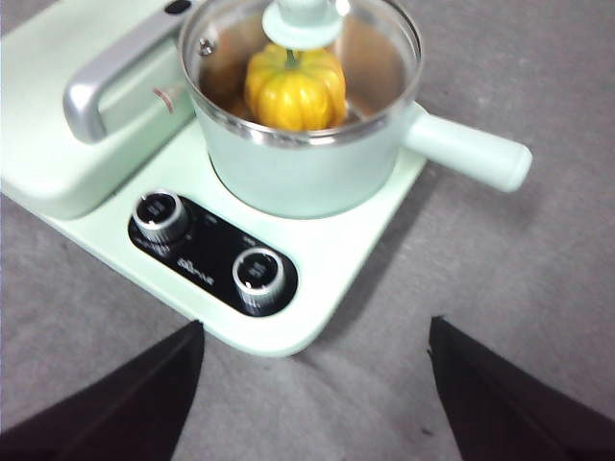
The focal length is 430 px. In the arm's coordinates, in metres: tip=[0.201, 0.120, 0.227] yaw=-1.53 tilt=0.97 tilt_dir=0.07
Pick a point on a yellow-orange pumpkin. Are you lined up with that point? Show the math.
Yellow-orange pumpkin: pixel (295, 86)
Going straight down, the gripper lands at: (324, 445)
Gap right in the image ≈ -0.021 m
Gap up in the image ≈ 0.222 m
Image right, in the arm's axes = (cos(yaw), sin(yaw)) = (cos(-1.53), sin(-1.53)) = (0.041, -0.999)
Image up, in the arm's axes = (-sin(yaw), cos(yaw)) = (0.999, 0.041)
Move = gap right · image right + gap up · image up = -0.021 · (0.041, -0.999) + 0.222 · (0.999, 0.041) = (0.221, 0.030) m
Target = tip + move = (0.201, 0.120) + (0.221, 0.030) = (0.422, 0.150) m
Distance to move = √(0.221² + 0.030²) = 0.223 m
Lined up (within 0.02 m)? 0.223 ≥ 0.02, so no
